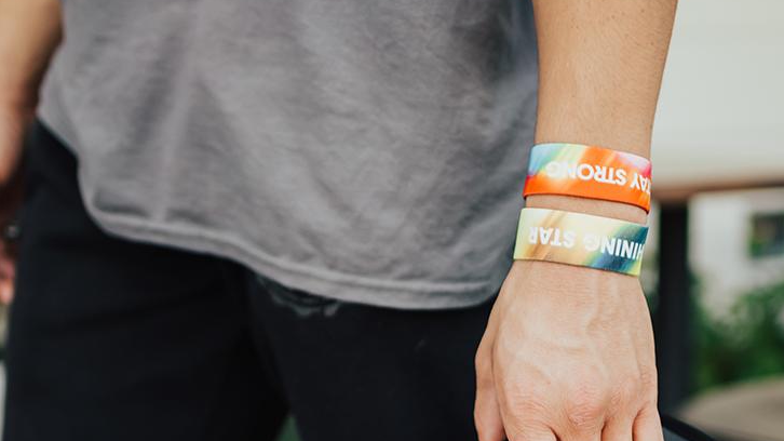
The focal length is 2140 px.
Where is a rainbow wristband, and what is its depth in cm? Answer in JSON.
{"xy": [580, 240], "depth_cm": 100.0}
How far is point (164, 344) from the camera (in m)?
1.205
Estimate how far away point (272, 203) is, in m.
1.088
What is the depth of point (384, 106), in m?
1.061
